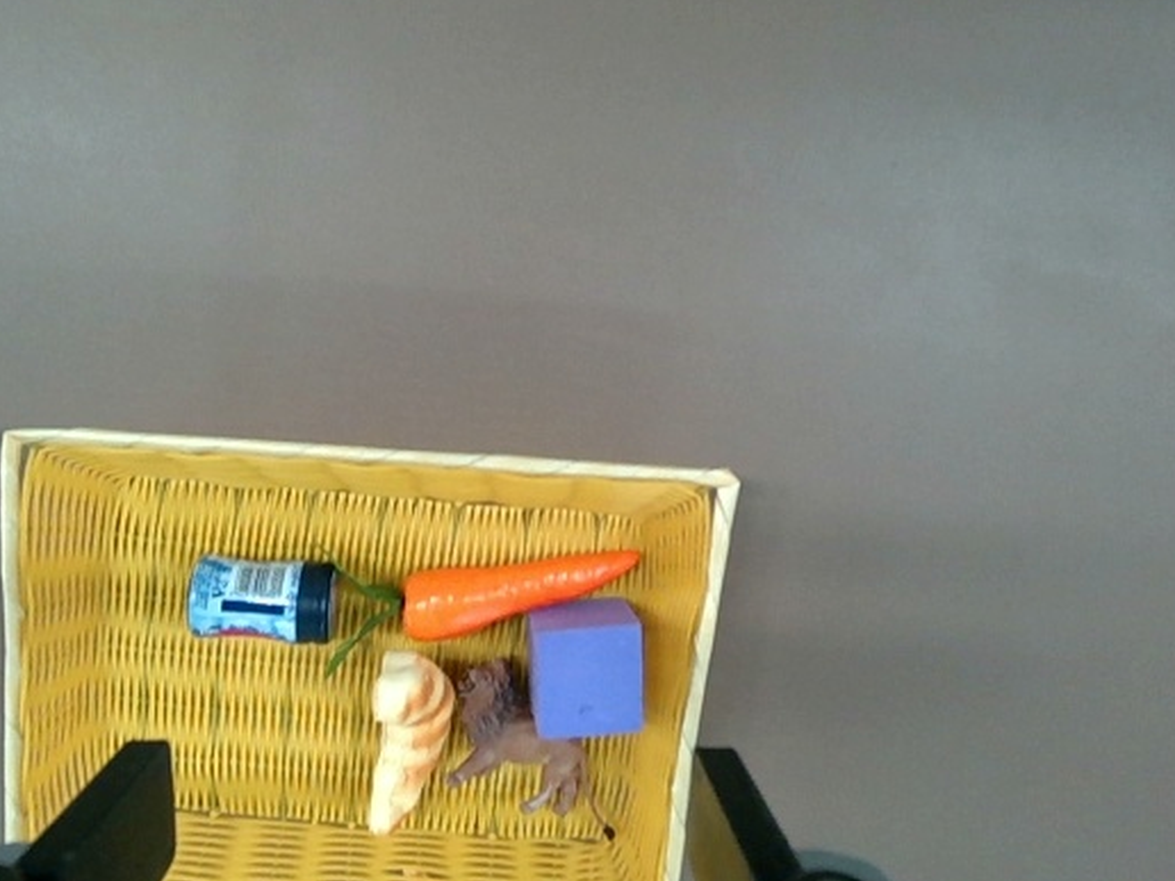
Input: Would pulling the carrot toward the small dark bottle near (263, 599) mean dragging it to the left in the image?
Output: yes
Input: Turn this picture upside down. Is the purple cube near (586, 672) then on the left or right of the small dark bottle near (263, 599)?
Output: left
